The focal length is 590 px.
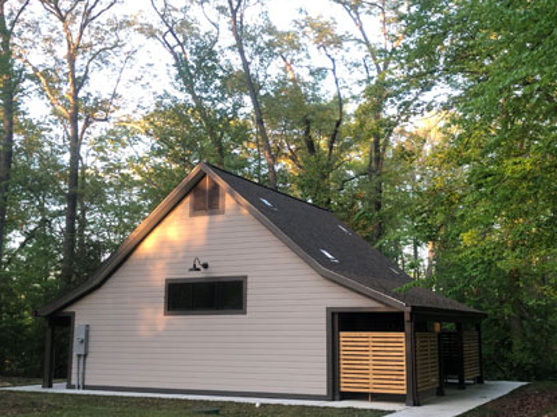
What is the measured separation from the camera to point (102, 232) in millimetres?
32096

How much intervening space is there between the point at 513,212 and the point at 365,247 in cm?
982

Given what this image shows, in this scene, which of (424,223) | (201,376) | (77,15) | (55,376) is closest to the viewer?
(424,223)

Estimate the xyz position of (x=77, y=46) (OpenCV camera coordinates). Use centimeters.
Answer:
(-921, -743, 2745)

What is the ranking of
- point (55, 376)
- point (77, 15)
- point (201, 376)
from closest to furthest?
point (201, 376) → point (55, 376) → point (77, 15)

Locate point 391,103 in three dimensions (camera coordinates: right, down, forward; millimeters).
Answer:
(3119, -2891, 16236)

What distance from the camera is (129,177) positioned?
29.6 meters

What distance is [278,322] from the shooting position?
14.2 metres

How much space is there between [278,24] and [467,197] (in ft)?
68.4

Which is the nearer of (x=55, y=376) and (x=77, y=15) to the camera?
(x=55, y=376)

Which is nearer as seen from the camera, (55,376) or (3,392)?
(3,392)

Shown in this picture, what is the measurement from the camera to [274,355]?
14.1 metres

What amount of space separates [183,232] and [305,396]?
5.48 m

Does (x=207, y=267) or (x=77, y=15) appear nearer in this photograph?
(x=207, y=267)

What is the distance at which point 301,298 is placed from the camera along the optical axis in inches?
552

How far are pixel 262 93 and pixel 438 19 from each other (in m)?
17.4

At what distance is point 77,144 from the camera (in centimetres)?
2693

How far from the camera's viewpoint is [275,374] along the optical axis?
46.1 ft

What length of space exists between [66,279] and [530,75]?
66.1 feet

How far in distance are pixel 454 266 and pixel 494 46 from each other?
11.5 metres

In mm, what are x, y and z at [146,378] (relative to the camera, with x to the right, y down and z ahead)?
(-3483, 4525, 15762)

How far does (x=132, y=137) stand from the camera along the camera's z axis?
29555mm

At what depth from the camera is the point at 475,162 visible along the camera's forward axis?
1093 cm
